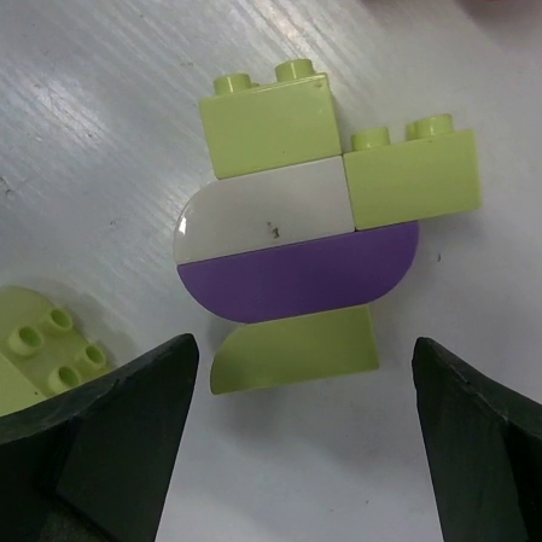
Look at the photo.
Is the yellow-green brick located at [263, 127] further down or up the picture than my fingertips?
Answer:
Up
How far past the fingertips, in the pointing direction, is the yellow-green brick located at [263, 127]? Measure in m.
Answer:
0.018 m
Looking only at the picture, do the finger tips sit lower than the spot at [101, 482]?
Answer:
No
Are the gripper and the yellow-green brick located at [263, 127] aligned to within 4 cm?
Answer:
No
